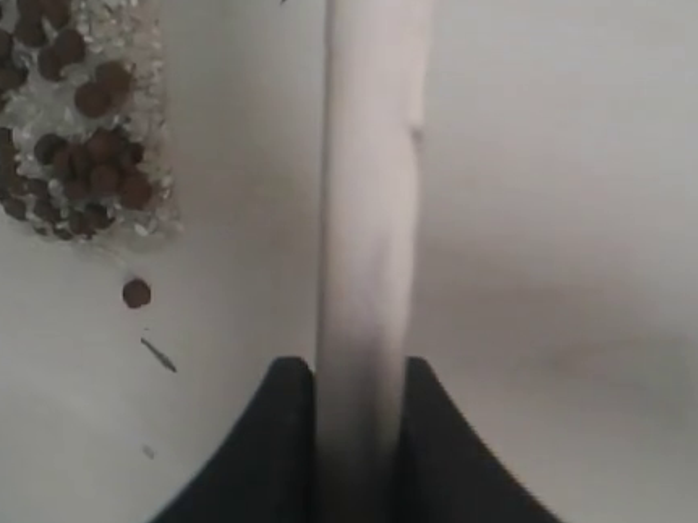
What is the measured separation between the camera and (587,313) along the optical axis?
144 mm

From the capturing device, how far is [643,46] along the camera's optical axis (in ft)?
0.407

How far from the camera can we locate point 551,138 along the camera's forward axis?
13.8 cm

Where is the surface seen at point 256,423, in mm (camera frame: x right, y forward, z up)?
(-11, 96, -19)

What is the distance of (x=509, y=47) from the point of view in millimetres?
137

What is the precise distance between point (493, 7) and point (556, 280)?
0.050 m

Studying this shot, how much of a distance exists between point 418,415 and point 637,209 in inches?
2.30

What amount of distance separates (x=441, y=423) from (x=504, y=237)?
0.196 ft

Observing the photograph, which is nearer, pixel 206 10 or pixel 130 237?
pixel 206 10

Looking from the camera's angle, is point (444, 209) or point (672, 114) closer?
point (672, 114)

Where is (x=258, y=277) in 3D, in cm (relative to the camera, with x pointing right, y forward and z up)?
(-2.2, 19.1, -0.4)

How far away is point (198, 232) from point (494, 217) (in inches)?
3.22

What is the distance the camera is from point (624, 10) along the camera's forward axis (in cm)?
12.4

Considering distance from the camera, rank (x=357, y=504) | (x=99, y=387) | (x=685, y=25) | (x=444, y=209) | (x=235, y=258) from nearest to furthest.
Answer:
1. (x=357, y=504)
2. (x=685, y=25)
3. (x=444, y=209)
4. (x=235, y=258)
5. (x=99, y=387)

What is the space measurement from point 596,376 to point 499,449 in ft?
0.094

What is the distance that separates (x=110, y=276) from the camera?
227 mm

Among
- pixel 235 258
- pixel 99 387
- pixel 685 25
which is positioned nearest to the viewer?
pixel 685 25

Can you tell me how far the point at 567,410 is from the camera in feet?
0.499

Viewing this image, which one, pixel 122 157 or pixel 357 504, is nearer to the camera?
pixel 357 504

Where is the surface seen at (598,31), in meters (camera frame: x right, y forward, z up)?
(0.040, 0.128, 0.037)

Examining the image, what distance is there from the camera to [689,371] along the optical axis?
136 millimetres

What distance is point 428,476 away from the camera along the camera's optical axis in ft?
0.282

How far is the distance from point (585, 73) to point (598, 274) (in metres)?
0.035
